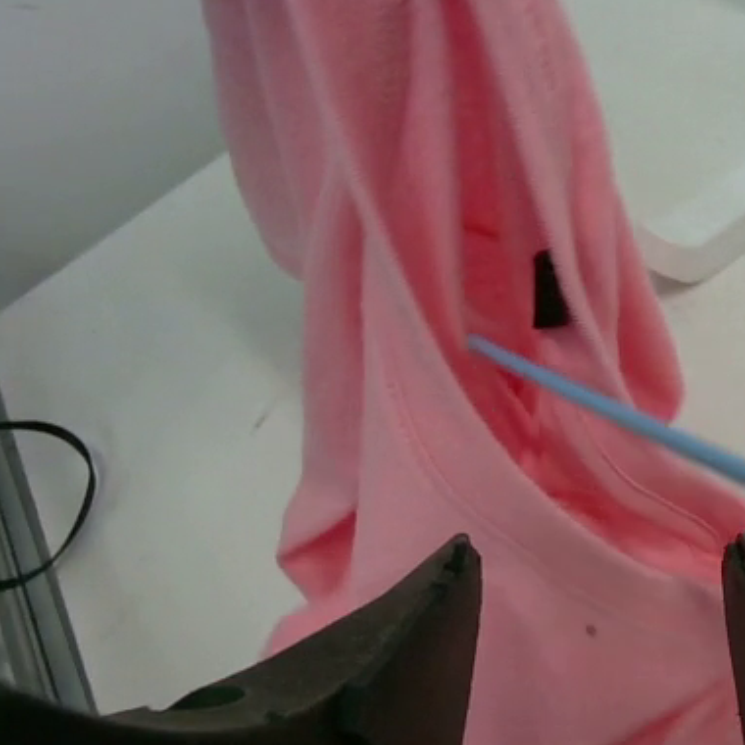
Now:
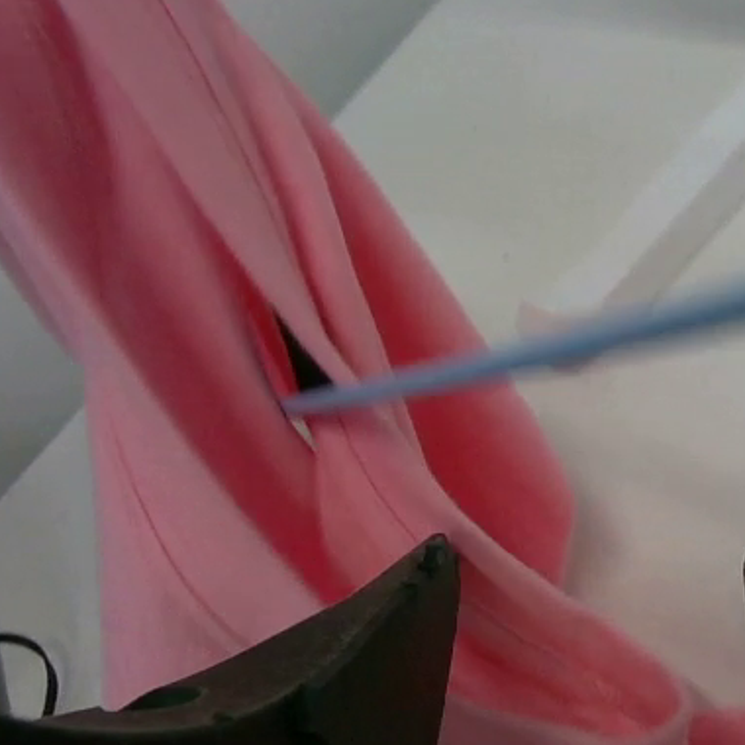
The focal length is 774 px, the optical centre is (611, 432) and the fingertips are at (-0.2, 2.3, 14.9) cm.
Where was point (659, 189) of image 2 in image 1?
out of view
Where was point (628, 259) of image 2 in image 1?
[737, 209]
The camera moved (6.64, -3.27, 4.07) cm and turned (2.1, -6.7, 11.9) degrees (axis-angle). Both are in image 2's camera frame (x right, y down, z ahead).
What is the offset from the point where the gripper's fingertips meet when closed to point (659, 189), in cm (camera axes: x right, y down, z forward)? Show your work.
Match in image 1: out of view, so can't triangulate
Depth ~ 30.1 cm
Right of the camera = (x - centre x) * depth / focal length = (659 - 611) * 30.1 / 774 = 1.9 cm
Down from the camera = (y - centre y) * depth / focal length = (189 - 432) * 30.1 / 774 = -9.5 cm
Offset = (right, down, depth) - fingertips = (1.9, -9.5, 30.1) - (-0.2, 2.3, 14.9) = (2.1, -11.8, 15.2) cm
Between the fingers? no
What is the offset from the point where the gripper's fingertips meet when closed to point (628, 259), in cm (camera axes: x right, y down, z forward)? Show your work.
Match in image 1: (737, 209)
Lens distortion: small
Without the rotation = (737, 209) rotated by (-2.1, 6.7, -11.9) degrees = (783, 204)
Disparity in x = 783 - 628 = 155 px
Pixels from centre = 783 - 611 = 172 px
Depth = (focal length * move right - pixels from centre * move ahead) / disparity = (774 * 6.64 - 172 * 4.07) / 155 = (5139.36 - 700.04) / 155 = 4439.32 / 155 = 28.6 cm
Right of the camera = (x - centre x) * depth / focal length = (628 - 611) * 28.6 / 774 = 0.6 cm
Down from the camera = (y - centre y) * depth / focal length = (259 - 432) * 28.6 / 774 = -6.4 cm
Offset = (right, down, depth) - fingertips = (0.6, -6.4, 28.6) - (-0.2, 2.3, 14.9) = (0.8, -8.7, 13.7) cm
Between the fingers? no
